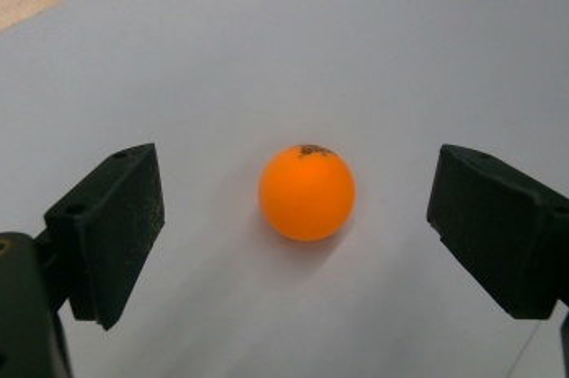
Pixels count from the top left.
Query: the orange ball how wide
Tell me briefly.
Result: 3.8 centimetres or so.
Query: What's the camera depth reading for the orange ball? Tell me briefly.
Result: Looks like 13.3 centimetres.
